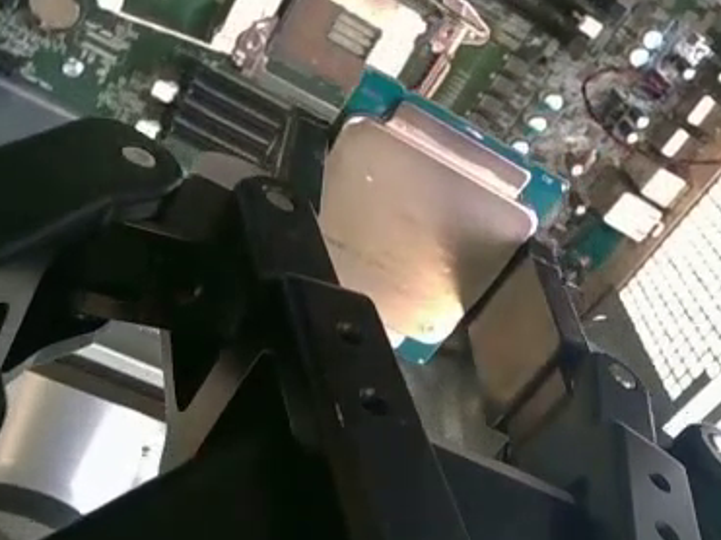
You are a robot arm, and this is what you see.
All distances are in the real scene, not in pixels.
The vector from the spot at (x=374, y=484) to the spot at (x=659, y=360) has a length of 0.272 m.
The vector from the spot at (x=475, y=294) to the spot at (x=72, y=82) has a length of 0.258 m.
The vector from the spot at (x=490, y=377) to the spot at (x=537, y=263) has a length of 0.023 m.
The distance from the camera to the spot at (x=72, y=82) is 0.343 m.
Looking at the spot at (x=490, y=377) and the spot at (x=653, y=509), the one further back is the spot at (x=490, y=377).
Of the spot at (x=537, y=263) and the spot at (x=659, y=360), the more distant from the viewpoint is the spot at (x=659, y=360).
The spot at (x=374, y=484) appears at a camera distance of 0.068 m.
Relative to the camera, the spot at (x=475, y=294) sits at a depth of 0.152 m.
